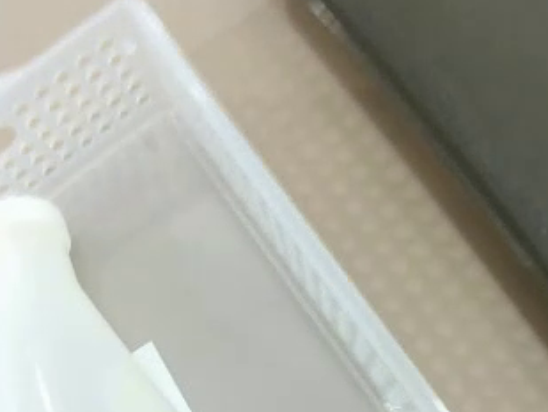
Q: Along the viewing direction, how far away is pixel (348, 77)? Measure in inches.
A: It's 12.9 inches away.
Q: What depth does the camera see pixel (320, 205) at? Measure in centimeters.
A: It's about 30.8 centimeters away.
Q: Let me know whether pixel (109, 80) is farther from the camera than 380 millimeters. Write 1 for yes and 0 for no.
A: 0
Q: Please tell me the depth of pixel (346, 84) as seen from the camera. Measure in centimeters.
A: The camera is 32.6 centimeters from pixel (346, 84).
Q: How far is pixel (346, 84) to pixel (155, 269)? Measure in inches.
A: My estimate is 5.3 inches.
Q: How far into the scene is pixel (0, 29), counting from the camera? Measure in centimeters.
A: Estimated at 37.5 centimeters.
